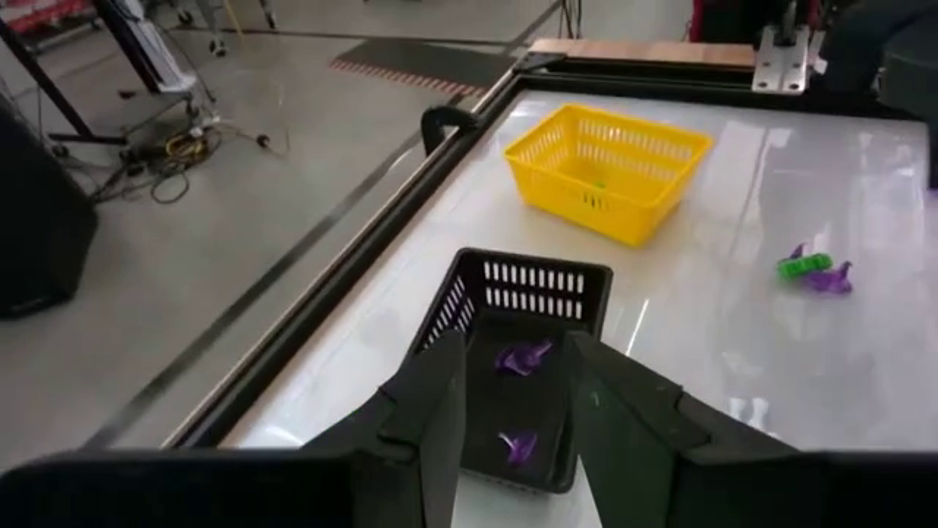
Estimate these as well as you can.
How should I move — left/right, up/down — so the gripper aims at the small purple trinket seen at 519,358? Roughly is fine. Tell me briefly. 2 cm to the right and 12 cm down.
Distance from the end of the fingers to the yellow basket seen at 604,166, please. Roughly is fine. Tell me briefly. 41 cm, roughly.
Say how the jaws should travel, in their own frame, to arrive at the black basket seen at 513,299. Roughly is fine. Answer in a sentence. Go 2 cm to the right, 9 cm down and 23 cm forward.
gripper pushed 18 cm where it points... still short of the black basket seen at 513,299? yes
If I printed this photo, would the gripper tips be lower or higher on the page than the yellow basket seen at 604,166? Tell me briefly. The gripper tips are lower in the photo.
